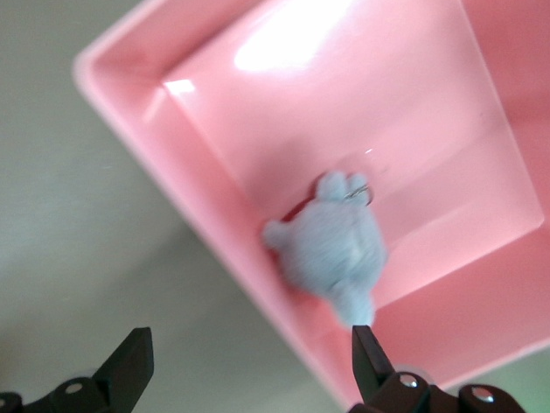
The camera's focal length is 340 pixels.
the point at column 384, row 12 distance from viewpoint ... 24.9 centimetres
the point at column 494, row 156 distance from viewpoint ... 29.0 centimetres
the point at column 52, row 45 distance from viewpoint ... 25.6 centimetres
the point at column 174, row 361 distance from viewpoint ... 37.6 centimetres
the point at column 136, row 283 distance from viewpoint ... 33.7 centimetres
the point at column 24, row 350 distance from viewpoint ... 36.8 centimetres
